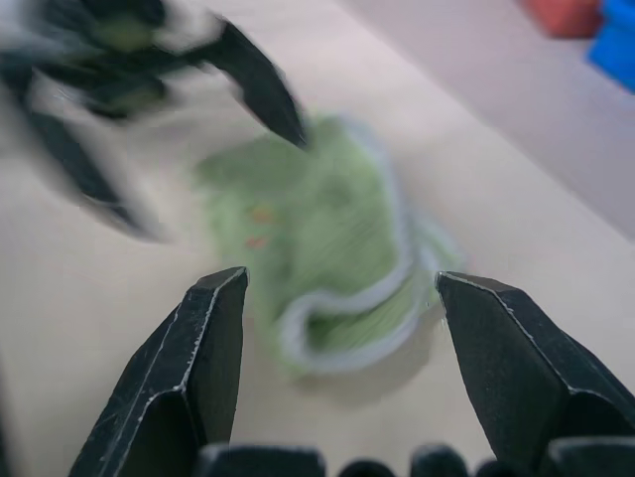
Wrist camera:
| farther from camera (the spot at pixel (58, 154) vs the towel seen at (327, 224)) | towel seen at (327, 224) |
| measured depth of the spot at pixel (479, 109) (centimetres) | 34.0 |
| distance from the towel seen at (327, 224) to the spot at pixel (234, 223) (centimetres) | 5.3 |
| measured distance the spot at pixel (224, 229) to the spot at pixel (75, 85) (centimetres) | 9.9 |
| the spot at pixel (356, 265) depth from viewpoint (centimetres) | 19.9 |
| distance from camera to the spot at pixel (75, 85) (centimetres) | 16.3 |
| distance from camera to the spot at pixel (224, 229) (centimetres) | 22.6 |
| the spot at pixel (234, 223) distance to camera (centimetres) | 22.2 |
